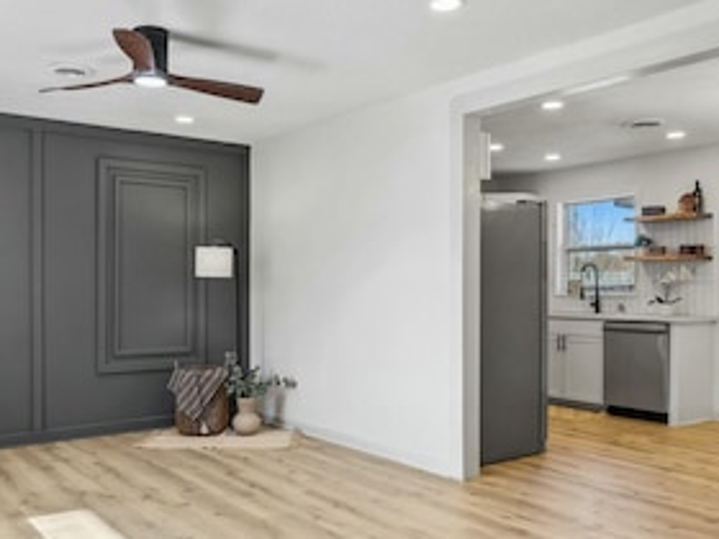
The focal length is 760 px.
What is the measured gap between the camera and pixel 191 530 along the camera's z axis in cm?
374

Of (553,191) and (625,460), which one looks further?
(553,191)

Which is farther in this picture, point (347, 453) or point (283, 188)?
point (283, 188)

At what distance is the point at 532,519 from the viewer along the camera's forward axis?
393cm

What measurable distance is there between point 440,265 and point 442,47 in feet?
4.58

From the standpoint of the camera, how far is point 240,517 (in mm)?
3955

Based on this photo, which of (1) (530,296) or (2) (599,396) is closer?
(1) (530,296)

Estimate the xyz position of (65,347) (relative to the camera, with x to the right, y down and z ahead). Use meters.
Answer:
(-2.33, 0.63, 5.95)

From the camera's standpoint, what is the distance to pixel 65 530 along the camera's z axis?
373 centimetres

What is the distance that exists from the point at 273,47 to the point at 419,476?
9.06ft

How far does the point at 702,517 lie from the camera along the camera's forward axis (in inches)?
157

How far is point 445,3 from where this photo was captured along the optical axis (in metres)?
3.55

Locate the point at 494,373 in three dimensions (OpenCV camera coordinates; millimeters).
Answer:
(924, 723, 5225)

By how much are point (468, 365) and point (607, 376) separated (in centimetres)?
307

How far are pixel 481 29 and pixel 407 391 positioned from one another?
7.99 ft

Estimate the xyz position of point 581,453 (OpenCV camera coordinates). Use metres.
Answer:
(1.63, 1.36, 5.57)

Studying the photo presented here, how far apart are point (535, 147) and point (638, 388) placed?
244 centimetres

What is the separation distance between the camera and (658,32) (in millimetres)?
3723

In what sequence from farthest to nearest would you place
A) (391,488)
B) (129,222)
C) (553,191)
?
(553,191), (129,222), (391,488)

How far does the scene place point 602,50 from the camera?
3989mm

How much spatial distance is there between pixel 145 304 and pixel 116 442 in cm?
117

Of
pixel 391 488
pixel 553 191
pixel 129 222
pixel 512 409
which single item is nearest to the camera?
pixel 391 488

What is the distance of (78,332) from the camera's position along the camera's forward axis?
6.02 metres
